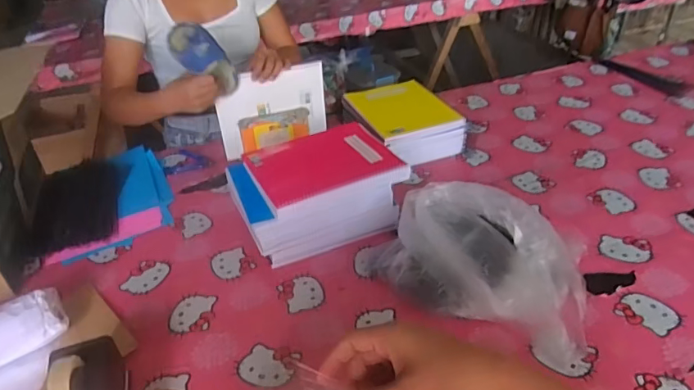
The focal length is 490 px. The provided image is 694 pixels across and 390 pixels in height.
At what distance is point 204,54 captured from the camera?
101.7 cm

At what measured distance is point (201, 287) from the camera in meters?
0.876

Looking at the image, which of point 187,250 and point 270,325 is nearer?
point 270,325

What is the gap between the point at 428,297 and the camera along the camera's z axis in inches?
29.92

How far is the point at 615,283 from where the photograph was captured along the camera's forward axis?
82.1 centimetres

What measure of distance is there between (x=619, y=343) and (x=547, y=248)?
16.7 centimetres

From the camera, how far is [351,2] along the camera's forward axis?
253.4cm

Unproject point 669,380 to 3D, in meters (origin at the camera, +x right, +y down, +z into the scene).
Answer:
(0.439, 0.253, 0.671)

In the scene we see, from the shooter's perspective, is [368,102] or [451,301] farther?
[368,102]

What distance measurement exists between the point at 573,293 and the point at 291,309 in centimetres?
43.4

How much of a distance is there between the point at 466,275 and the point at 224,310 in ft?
1.310

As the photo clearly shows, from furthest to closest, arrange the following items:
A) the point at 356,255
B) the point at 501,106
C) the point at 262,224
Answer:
the point at 501,106 > the point at 356,255 > the point at 262,224

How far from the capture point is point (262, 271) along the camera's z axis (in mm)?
889

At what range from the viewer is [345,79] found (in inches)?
102.40

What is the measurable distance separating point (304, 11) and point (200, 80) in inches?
62.71

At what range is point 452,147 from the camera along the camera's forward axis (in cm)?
116.7

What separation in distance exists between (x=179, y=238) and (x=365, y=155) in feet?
1.362

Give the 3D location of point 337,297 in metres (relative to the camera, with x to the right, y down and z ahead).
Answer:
(-0.015, 0.172, 0.832)

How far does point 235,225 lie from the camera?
39.84 inches

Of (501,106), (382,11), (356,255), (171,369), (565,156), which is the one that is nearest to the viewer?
(171,369)

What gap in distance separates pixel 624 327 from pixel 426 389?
54.0cm

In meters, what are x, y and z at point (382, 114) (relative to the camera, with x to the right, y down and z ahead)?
(0.090, -0.206, 1.263)

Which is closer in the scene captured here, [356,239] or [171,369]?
[171,369]
